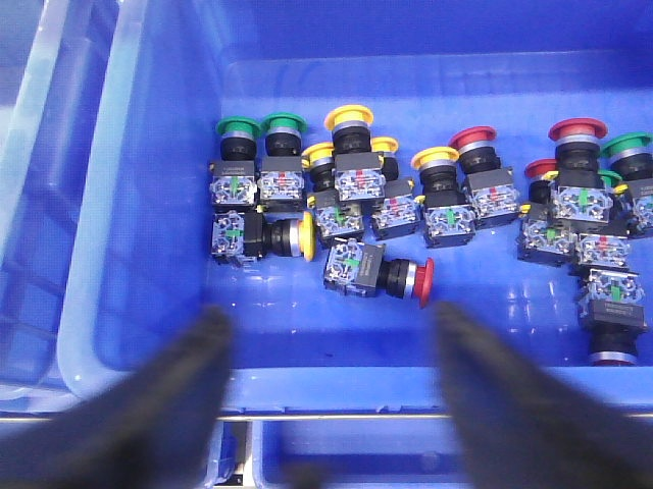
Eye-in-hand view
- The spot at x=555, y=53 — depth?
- 0.462 metres
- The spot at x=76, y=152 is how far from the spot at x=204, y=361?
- 0.242 metres
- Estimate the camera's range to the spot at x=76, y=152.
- 0.292 metres
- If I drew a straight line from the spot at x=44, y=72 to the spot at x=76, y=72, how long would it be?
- 0.025 metres
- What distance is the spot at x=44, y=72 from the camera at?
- 0.276 metres
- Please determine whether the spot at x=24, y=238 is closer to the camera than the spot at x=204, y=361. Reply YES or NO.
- NO
